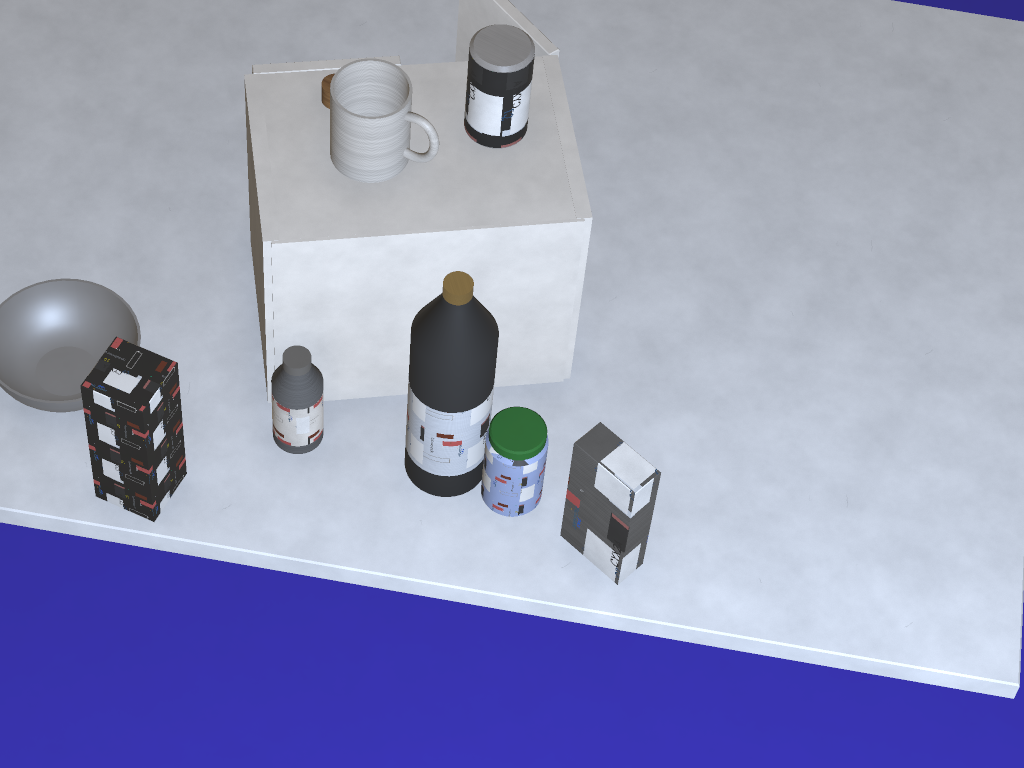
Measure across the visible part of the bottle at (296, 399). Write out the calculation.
Physical size ~ 5.3 cm
Edge pixels: (272, 399), (323, 399)
Size in the image = 323 - 272 = 51 px
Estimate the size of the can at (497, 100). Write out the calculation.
Physical size ~ 13.2 cm
Edge pixels: (494, 148), (504, 24)
Size in the image = sqrt((504 - 494)**2 + (148 - 24)**2) = 124 px
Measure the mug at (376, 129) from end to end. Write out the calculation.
Physical size ~ 12.2 cm
Edge pixels: (347, 64), (396, 174)
Size in the image = sqrt((396 - 347)**2 + (174 - 64)**2) = 120 px
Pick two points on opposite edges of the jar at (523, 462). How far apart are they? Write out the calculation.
Physical size ~ 6.3 cm
Edge pixels: (484, 458), (545, 465)
Size in the image = sqrt((545 - 484)**2 + (465 - 458)**2) = 61 px
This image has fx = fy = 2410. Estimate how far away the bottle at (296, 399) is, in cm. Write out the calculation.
Depth = focal length * physical size / size in the image = 2410 * 5.3 / 51 = 250.5 cm
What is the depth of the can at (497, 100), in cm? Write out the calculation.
Depth = focal length * physical size / size in the image = 2410 * 13.2 / 124 = 256.5 cm
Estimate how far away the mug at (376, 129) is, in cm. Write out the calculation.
Depth = focal length * physical size / size in the image = 2410 * 12.2 / 120 = 245.0 cm
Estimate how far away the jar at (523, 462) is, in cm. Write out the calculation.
Depth = focal length * physical size / size in the image = 2410 * 6.3 / 61 = 248.9 cm
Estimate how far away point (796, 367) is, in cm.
269.1
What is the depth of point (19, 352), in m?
2.62
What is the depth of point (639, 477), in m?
2.38
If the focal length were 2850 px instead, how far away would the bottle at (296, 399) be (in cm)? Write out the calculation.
Depth = focal length * physical size / size in the image = 2850 * 5.3 / 51 = 296.2 cm
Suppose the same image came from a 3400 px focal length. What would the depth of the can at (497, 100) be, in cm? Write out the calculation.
Depth = focal length * physical size / size in the image = 3400 * 13.2 / 124 = 361.9 cm
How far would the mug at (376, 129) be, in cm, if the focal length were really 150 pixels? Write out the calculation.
Depth = focal length * physical size / size in the image = 150 * 12.2 / 120 = 15.2 cm
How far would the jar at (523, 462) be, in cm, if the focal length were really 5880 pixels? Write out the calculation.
Depth = focal length * physical size / size in the image = 5880 * 6.3 / 61 = 607.3 cm
